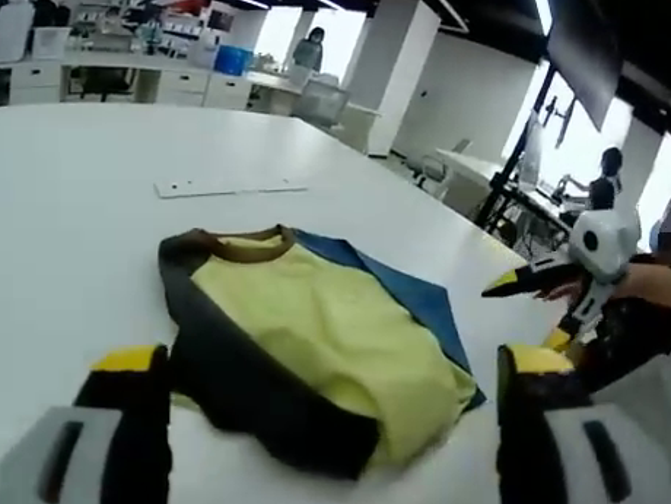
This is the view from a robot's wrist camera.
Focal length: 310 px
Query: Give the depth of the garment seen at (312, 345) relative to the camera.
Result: 0.23 m
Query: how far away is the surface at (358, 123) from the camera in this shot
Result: 3.68 m
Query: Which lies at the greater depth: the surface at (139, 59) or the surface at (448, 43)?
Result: the surface at (448, 43)
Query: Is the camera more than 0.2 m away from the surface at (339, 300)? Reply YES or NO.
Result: YES
